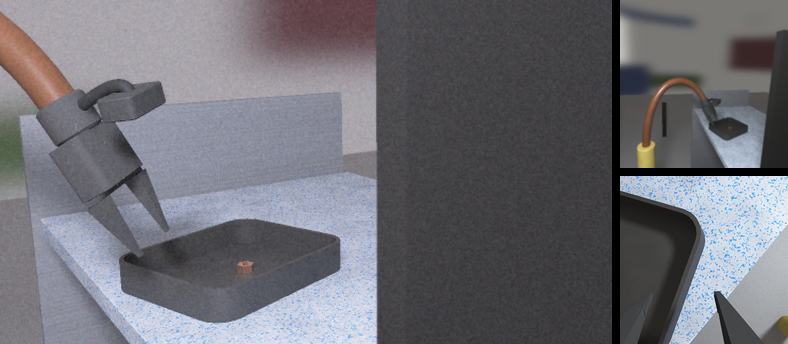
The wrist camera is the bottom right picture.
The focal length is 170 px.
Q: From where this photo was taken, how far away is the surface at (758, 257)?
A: Approximately 224mm.
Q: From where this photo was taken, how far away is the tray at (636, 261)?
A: Approximately 243mm.
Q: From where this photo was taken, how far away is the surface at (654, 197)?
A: Approximately 253mm.
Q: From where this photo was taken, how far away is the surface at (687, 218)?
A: Approximately 219mm.
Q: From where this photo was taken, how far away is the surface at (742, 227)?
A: Approximately 231mm.
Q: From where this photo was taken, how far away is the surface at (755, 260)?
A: Approximately 224mm.
